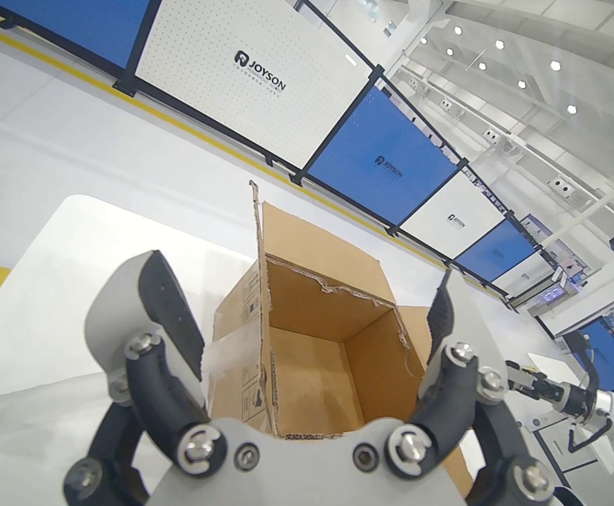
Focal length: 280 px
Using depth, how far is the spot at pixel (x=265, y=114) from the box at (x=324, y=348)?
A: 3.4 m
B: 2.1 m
B
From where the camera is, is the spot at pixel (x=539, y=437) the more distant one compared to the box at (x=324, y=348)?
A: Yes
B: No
A
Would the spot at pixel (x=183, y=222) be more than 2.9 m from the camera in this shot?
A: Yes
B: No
B
